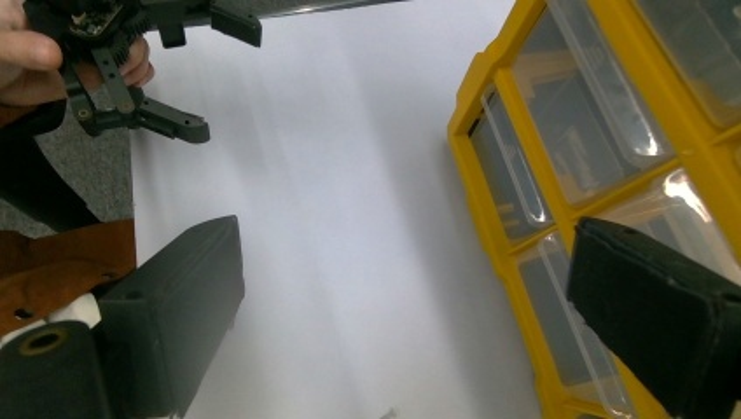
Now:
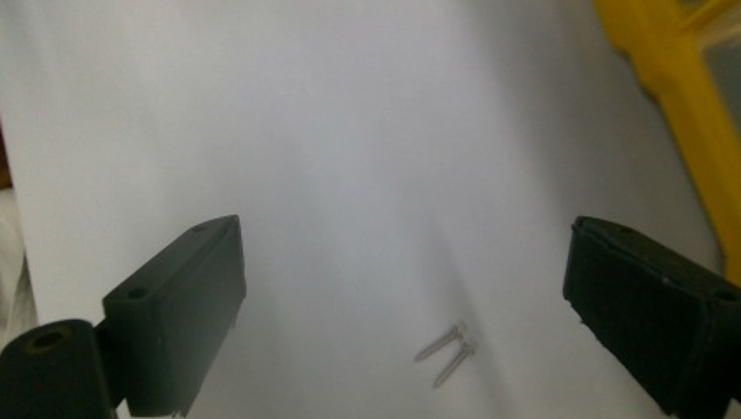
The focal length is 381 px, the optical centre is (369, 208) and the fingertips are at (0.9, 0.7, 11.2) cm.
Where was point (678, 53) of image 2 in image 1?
[508, 265]
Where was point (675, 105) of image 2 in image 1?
[510, 294]
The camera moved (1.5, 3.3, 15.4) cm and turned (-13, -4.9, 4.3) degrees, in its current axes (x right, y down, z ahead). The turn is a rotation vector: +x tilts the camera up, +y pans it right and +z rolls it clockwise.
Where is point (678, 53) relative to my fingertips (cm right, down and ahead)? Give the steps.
Match in image 1: (508, 265)
Lens distortion: small
With the camera's turn undone = (508, 265) rotated by (13, 4.9, -4.3) degrees = (546, 166)
Disparity in x = 546 - 678 = -132 px
Pixels from centre = 546 - 369 = 177 px
Depth = (focal length · move right - pixels from centre · move ahead) / disparity = (381 · 1.5 - 177 · 15.4) / (-132) = (571.5 - 2725.8) / (-132) = -2154.3 / (-132) = 16.3 cm
Right of the camera ≈ 13.4 cm
Down from the camera ≈ -6.8 cm
Offset = (right, down, depth) - fingertips = (13.4, -6.8, 16.3) - (0.9, 0.7, 11.2) = (12.5, -7.5, 5.1) cm
Between the fingers? no
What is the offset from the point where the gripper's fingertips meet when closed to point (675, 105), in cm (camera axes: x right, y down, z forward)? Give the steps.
Match in image 1: (510, 294)
Lens distortion: small
With the camera's turn undone = (510, 294) rotated by (13, 4.9, -4.3) degrees = (548, 196)
Disparity in x = 548 - 675 = -127 px
Pixels from centre = 548 - 369 = 179 px
Depth = (focal length · move right - pixels from centre · move ahead) / disparity = (381 · 1.5 - 179 · 15.4) / (-127) = (571.5 - 2756.6) / (-127) = -2185.1 / (-127) = 17.2 cm
Right of the camera ≈ 14.0 cm
Down from the camera ≈ -4.7 cm
Offset = (right, down, depth) - fingertips = (14.0, -4.7, 17.2) - (0.9, 0.7, 11.2) = (13.1, -5.4, 6.0) cm
Between the fingers? no
